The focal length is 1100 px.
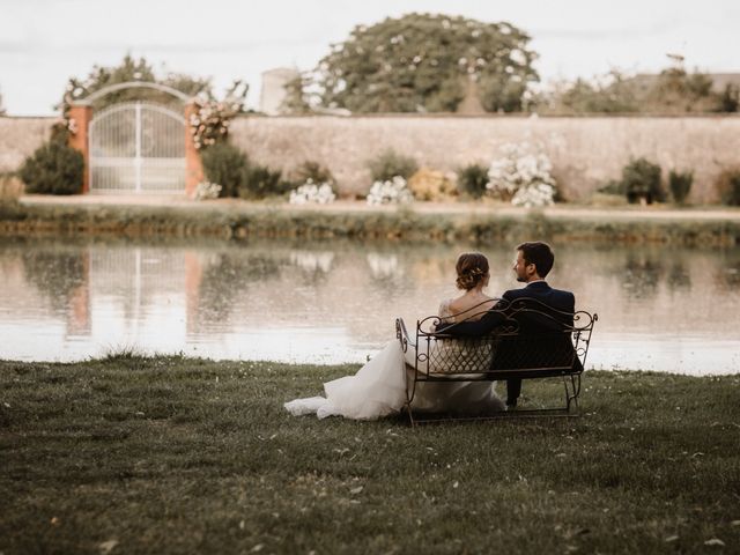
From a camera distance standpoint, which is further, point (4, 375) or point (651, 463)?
point (4, 375)

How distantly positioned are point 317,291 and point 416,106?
37.7m

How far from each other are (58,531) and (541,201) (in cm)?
2513

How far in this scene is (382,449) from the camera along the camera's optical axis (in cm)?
554

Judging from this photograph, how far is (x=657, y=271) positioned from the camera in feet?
60.9

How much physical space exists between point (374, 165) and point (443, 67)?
2476 centimetres

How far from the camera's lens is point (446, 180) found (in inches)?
1180

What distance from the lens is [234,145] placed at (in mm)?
31969

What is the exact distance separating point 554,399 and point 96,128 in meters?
27.2

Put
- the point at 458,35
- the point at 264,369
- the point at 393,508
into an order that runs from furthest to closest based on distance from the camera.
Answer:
the point at 458,35 → the point at 264,369 → the point at 393,508

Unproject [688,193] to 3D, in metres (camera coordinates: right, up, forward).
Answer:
(8.56, 2.25, 29.67)

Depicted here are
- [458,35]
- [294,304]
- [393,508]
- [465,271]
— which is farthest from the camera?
[458,35]

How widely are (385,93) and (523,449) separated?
4727 centimetres

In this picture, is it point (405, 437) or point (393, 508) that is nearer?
point (393, 508)

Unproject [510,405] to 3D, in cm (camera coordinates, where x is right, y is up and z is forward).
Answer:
(87, -79, 685)

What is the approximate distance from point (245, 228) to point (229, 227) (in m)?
0.37

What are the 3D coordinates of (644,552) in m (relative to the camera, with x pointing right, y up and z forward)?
(1.02, -1.02, 4.11)

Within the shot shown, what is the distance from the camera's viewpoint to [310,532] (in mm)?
4250

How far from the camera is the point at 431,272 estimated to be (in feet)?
57.7

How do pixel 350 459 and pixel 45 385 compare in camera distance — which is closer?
pixel 350 459

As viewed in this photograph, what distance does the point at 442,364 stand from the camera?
632 cm

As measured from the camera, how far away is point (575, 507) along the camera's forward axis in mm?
4629

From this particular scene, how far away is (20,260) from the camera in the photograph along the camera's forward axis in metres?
18.3
